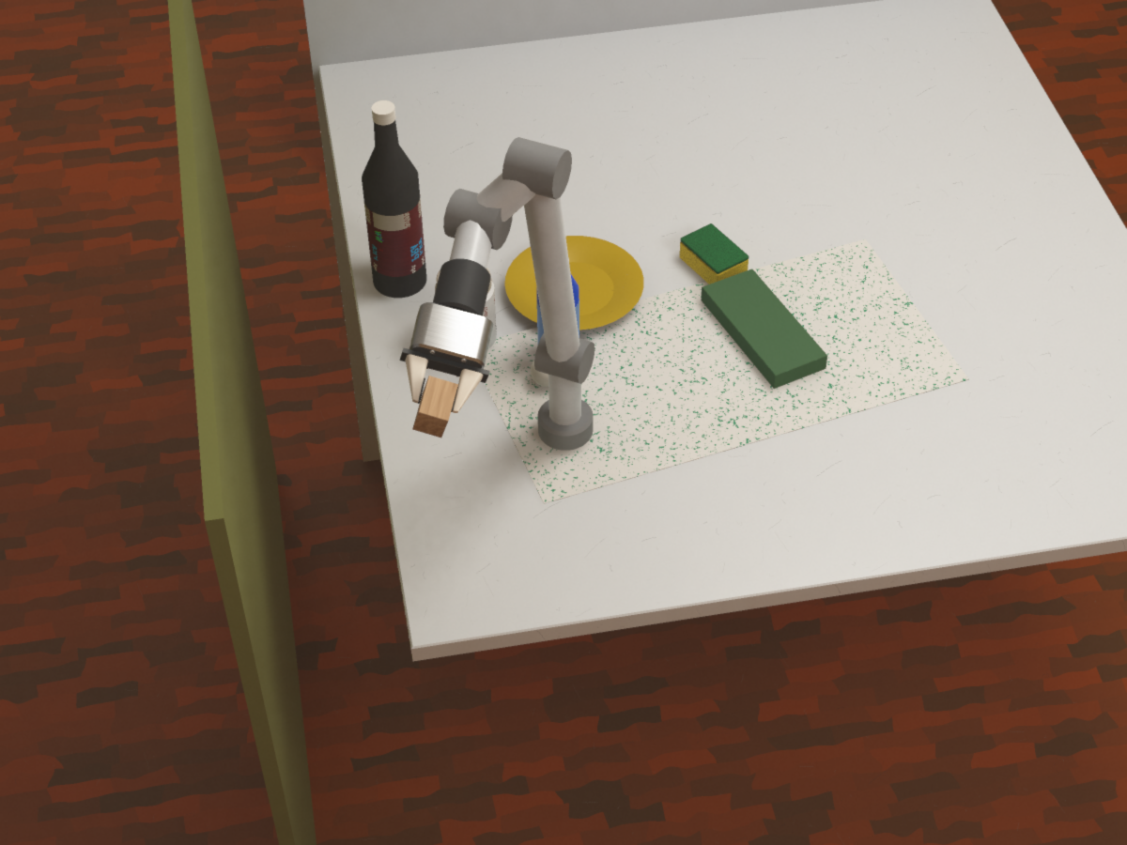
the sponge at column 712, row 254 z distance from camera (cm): 261
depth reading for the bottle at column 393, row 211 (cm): 250
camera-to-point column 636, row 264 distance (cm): 263
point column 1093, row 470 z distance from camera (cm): 238
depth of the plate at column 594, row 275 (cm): 263
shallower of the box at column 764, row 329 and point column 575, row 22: box at column 764, row 329
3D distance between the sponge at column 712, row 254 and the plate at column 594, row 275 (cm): 17
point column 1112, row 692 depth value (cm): 328
